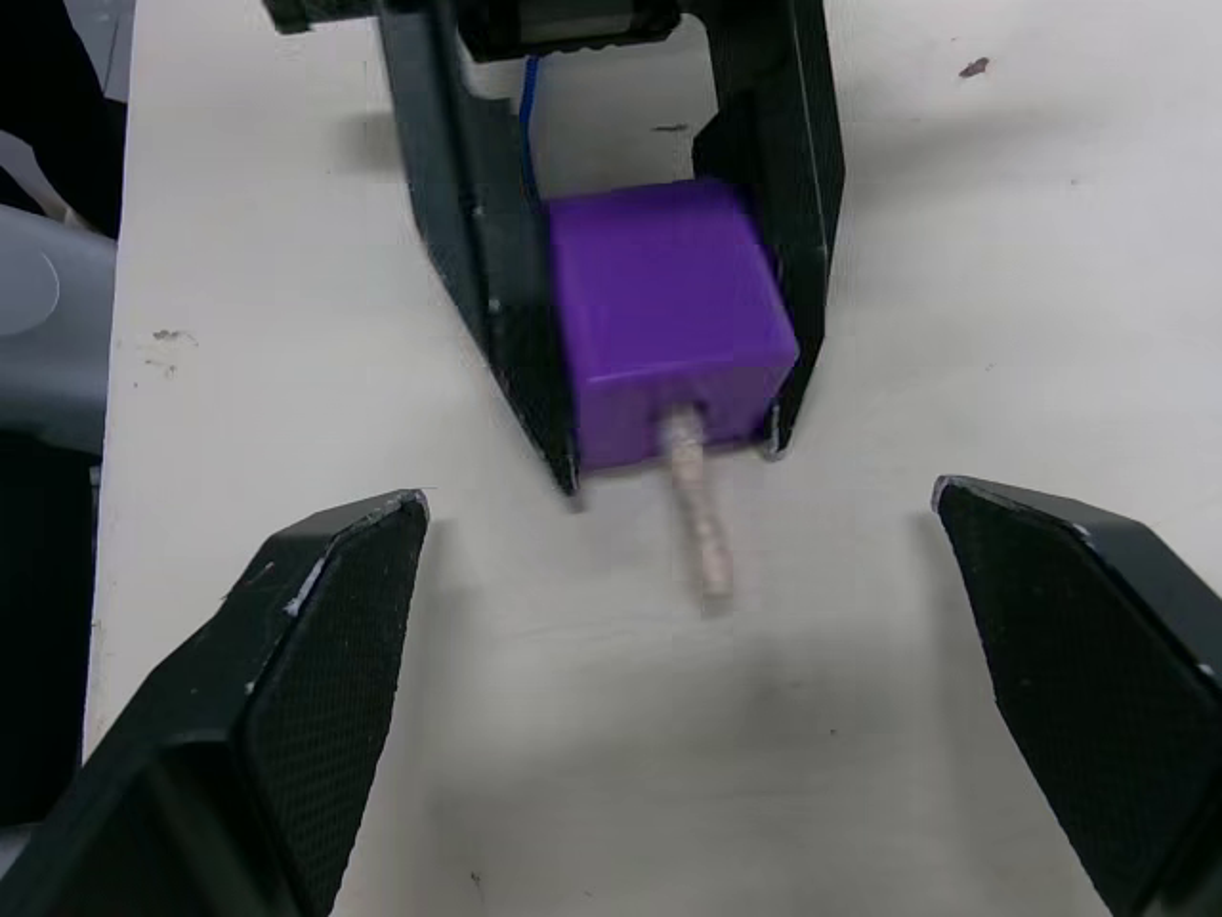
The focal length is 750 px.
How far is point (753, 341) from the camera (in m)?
0.10
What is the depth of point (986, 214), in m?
0.13
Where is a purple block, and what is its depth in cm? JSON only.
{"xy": [669, 316], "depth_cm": 9.7}
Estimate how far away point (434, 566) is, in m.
0.11
